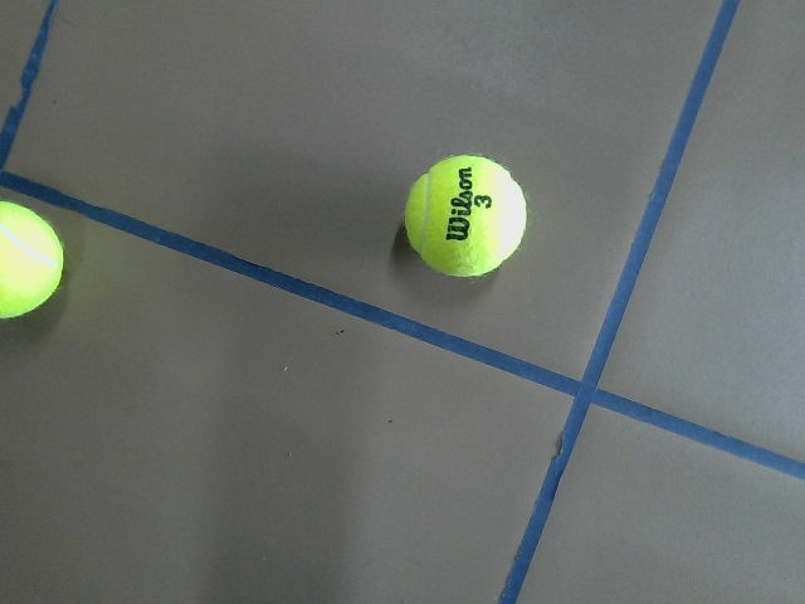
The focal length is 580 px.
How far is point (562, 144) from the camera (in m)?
0.367
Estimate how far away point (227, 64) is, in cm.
36.8
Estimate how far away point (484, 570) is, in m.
0.368
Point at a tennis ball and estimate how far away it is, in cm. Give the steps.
Location: (466, 210)
Opposite edges: (422, 258), (508, 172)
Size in pixels = √((508 − 422)² + (258 − 172)²) = 122 px
True size ≈ 6.5 cm
Depth = focal length × true size / size in pixels = 580 × 6.5 / 122 = 30.9 cm
